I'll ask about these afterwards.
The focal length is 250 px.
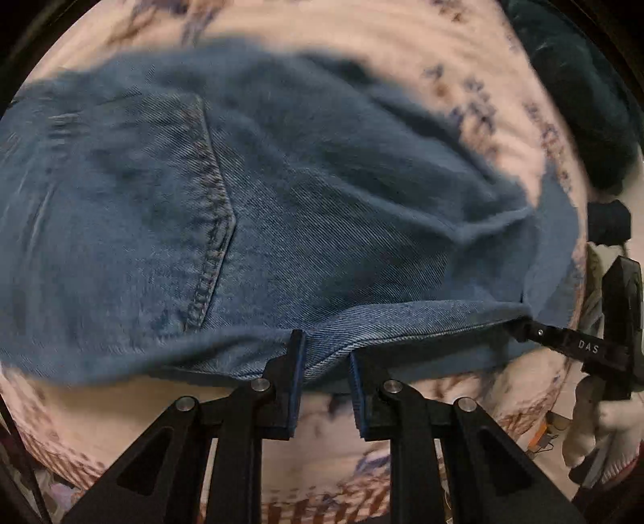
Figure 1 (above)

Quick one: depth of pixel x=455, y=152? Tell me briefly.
It's about 0.177 metres away.
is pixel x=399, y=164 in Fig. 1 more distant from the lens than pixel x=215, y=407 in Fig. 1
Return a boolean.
true
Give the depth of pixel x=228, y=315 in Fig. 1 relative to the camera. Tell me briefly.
Estimated at 0.142 metres.
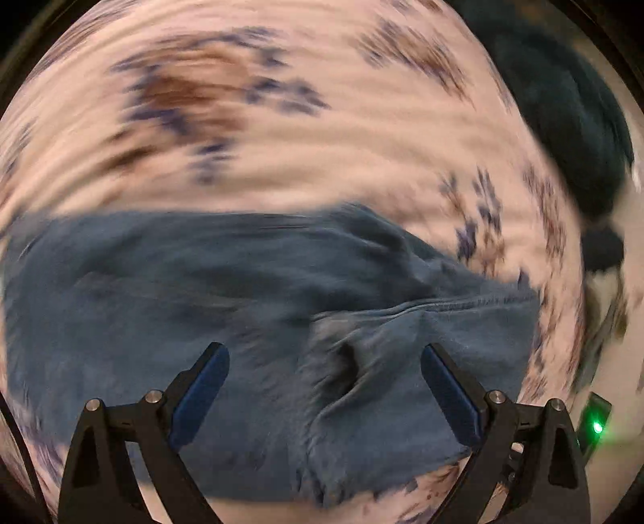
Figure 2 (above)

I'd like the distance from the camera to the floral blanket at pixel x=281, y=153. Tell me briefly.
0.173 metres or so.
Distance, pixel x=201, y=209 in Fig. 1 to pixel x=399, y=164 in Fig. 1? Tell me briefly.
It comes to 0.137 metres.
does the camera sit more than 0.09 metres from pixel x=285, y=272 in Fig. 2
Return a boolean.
true
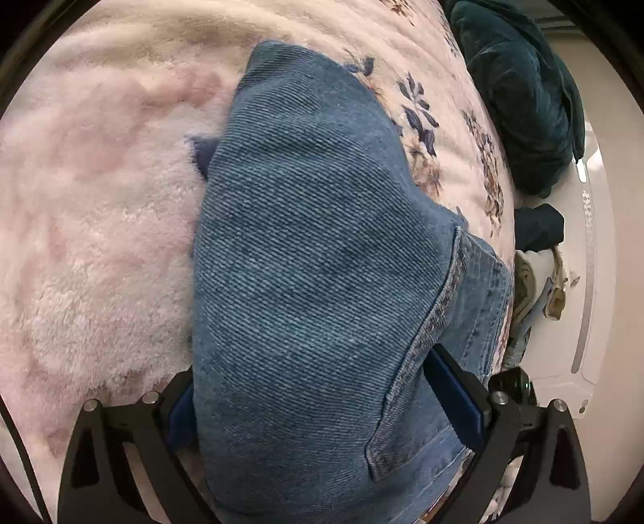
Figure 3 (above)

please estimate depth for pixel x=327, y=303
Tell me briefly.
That's 0.075 metres.
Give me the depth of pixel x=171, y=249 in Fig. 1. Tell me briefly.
Somewhere near 0.131 metres.
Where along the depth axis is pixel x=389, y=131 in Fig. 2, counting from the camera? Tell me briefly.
Its depth is about 0.209 metres.
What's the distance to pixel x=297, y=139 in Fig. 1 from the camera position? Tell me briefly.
The depth is 0.148 metres.
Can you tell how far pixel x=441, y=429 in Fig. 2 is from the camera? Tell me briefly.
Maybe 0.169 metres.
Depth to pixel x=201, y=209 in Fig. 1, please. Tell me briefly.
Roughly 0.133 metres from the viewpoint.
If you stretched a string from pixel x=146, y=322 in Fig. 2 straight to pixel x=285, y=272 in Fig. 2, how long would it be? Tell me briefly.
Looks like 0.102 metres.
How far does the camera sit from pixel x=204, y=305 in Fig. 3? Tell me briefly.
The depth is 0.070 metres.
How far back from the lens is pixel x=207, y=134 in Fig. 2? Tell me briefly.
It's 0.154 metres away.
